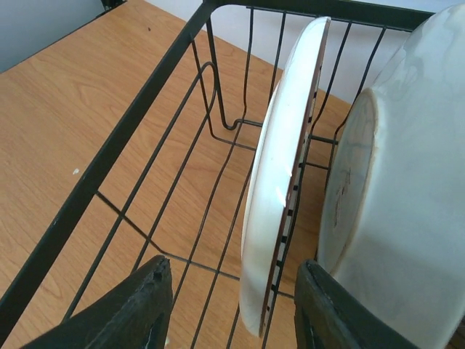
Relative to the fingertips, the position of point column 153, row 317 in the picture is lower.
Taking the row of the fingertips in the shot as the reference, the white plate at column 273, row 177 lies above it.
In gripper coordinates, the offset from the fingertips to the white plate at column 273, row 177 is 13 millimeters right, 23 millimeters up and 24 millimeters forward.
